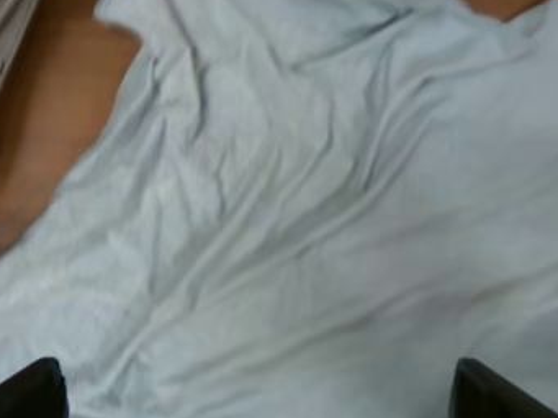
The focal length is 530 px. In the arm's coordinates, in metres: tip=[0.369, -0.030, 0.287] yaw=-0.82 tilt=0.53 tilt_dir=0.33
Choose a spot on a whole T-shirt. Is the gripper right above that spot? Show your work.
Whole T-shirt: at (360, 212)
Spot straight below the gripper: (163, 250)
Offset right in the image ≈ 0.153 m
Offset up in the image ≈ 0.029 m
Image right, in the arm's axes = (cos(yaw), sin(yaw)) = (cos(-0.82), sin(-0.82)) = (0.682, -0.731)
Image up, in the arm's axes = (-sin(yaw), cos(yaw)) = (0.731, 0.682)
Move = offset right * image right + offset up * image up = 0.153 * (0.682, -0.731) + 0.029 * (0.731, 0.682) = (0.126, -0.092) m
New position = tip + move = (0.369, -0.030) + (0.126, -0.092) = (0.495, -0.122) m
Length of the move = sqrt(0.126^2 + (-0.092)^2) = 0.156 m
Lined up (within 0.02 m)? 0.156 >= 0.02, so no
